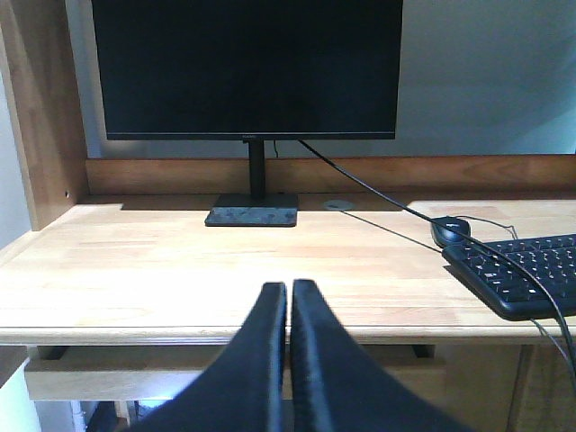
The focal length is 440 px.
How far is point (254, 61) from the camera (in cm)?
82.5
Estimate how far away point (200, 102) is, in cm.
84.2
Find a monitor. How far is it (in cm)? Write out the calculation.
Position in the image: (247, 67)
Endpoints: (104, 112), (396, 112)
Span in pixels = 396 - 104 = 292 px
Physical span ≈ 54.9 cm
Depth = focal length × physical span / span in pixels = 440 × 54.9 / 292 = 82.7 cm
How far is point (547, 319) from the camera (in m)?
0.565
